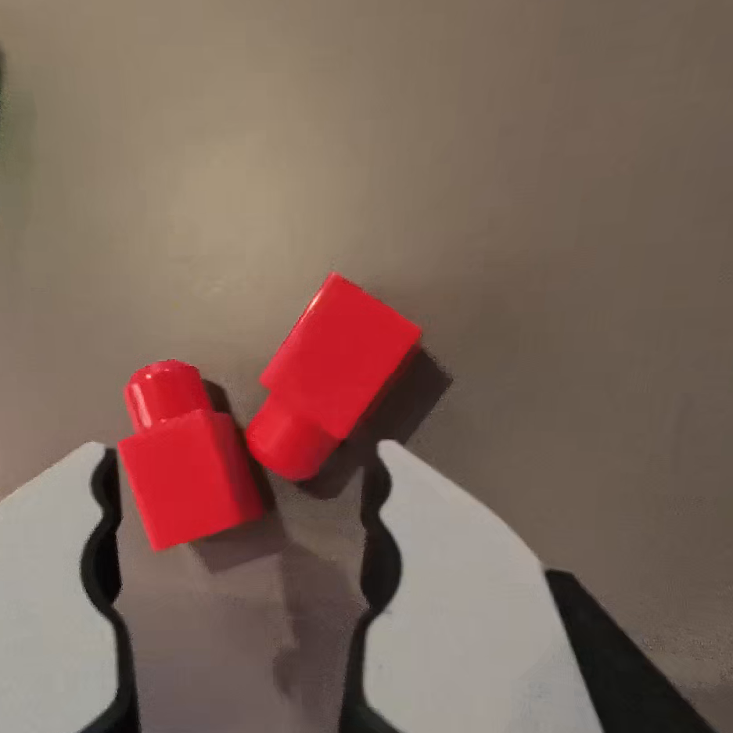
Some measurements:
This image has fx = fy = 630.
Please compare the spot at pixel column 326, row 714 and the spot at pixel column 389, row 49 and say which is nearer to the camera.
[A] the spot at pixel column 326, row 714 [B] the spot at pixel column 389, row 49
A
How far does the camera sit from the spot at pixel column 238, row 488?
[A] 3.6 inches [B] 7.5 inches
B
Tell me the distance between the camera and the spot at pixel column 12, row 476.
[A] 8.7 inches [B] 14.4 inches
A
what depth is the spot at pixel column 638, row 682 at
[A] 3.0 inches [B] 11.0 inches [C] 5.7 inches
A
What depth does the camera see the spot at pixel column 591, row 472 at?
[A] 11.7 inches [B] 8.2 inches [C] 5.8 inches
B
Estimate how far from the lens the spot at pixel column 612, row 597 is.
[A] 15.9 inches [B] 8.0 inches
B
